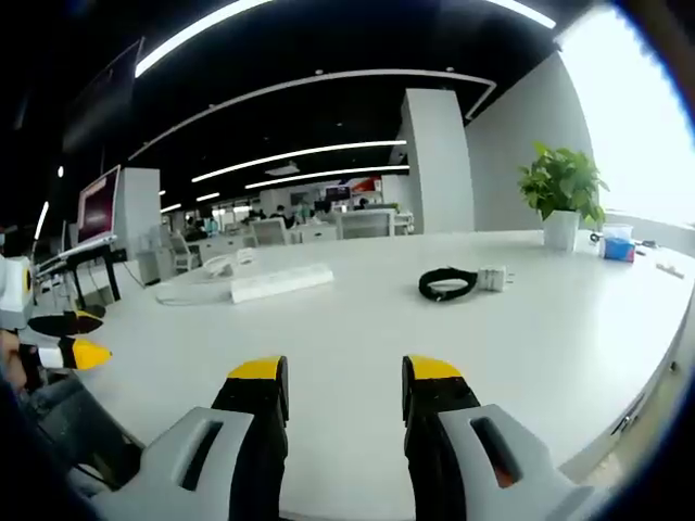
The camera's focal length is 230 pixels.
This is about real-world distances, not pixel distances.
[request] Please compute the straight-line distance between the spot at [380, 447] and the spot at [421, 91].
[reply] 3.47 m.
[request] Which is at less depth: the spot at [421, 91] or the spot at [176, 214]?
[reply] The spot at [421, 91].
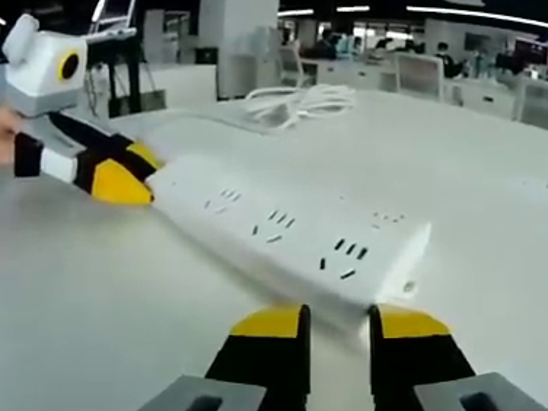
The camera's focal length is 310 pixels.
[request] Please compute the straight-line distance between the spot at [197, 188] and the spot at [258, 8].
[reply] 5.04 m.
[request] Which is at less depth: the spot at [515, 19] or the spot at [197, 188]?
[reply] The spot at [197, 188].
